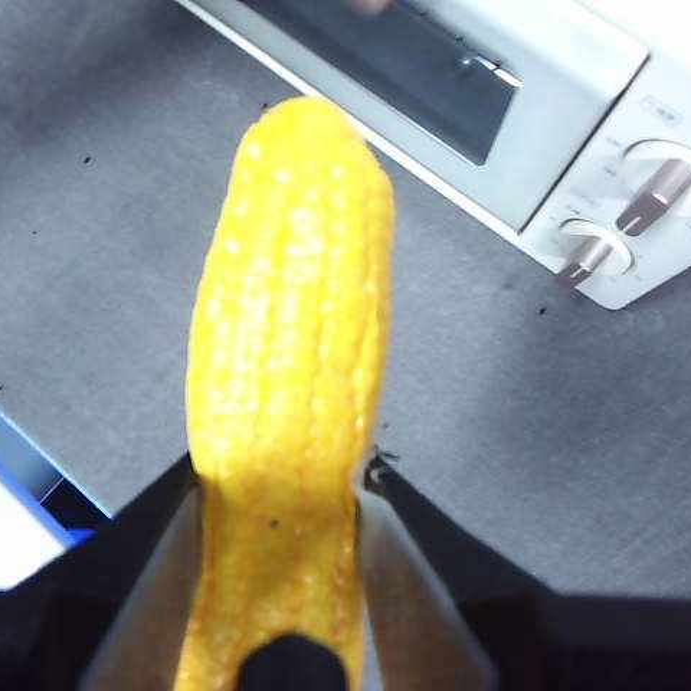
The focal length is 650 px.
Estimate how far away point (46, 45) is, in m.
0.44
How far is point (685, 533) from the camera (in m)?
0.35
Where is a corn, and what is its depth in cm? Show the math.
Location: (291, 310)
Endpoints: (264, 642), (307, 96)
Size in the image = √((307 - 264)² + (642 - 96)²) = 548 px
Actual size ≈ 9.7 cm
Depth = focal length · actual size / size in the image = 650 · 9.7 / 548 = 11.5 cm
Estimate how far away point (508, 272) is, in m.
0.39
